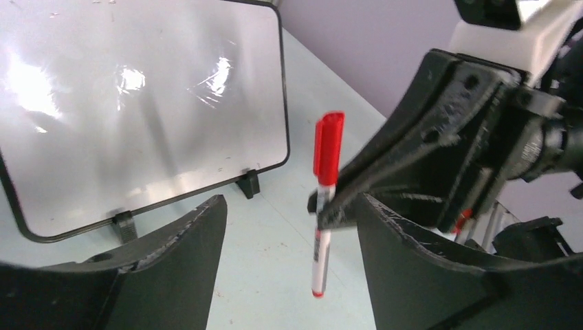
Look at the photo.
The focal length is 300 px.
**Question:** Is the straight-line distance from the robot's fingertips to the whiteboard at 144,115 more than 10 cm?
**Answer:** yes

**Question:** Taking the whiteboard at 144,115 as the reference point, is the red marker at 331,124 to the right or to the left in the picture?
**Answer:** right

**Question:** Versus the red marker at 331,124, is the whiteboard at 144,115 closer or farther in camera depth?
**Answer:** farther

